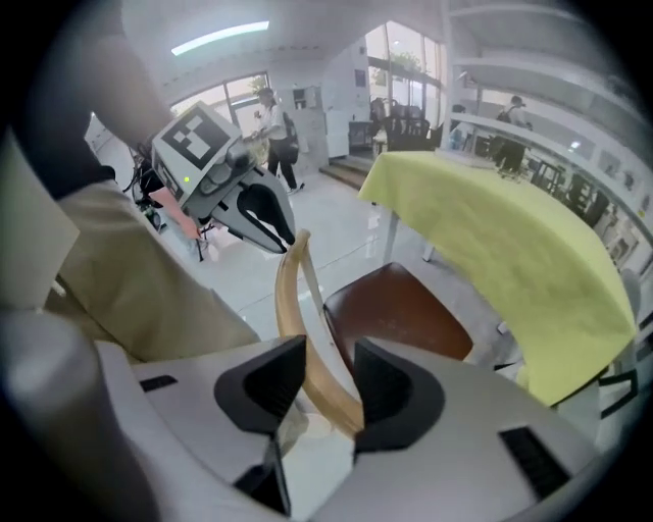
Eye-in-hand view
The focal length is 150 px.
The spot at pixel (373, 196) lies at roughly 0.538 metres from the camera.
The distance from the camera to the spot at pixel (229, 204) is 0.151 metres.
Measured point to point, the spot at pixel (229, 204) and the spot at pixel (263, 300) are 0.982 metres apart.
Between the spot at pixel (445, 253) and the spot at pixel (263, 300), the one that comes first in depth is the spot at pixel (445, 253).
